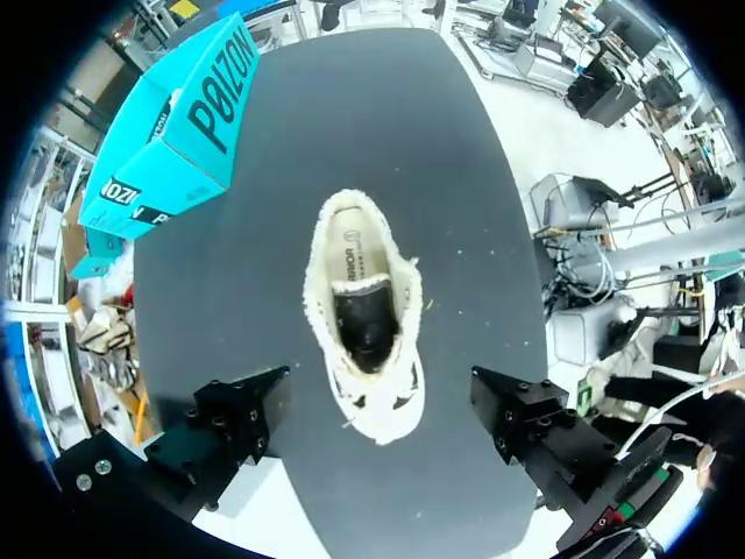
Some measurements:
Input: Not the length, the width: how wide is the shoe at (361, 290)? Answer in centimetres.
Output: 8.2cm
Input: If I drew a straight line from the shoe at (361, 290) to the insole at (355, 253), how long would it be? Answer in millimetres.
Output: 67mm
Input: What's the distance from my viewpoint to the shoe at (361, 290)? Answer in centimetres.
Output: 19.9cm
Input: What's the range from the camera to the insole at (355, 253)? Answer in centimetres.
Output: 25.3cm
